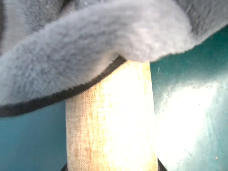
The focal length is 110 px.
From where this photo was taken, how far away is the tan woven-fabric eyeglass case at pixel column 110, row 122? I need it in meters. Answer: 0.064
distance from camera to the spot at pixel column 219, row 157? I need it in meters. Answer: 0.098
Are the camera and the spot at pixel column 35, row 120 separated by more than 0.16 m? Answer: No
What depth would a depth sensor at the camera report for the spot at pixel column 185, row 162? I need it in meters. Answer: 0.101
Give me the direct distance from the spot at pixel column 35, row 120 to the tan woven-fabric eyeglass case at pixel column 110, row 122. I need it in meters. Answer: 0.103
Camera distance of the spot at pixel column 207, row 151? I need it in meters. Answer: 0.099
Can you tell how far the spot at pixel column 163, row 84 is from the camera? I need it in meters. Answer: 0.102
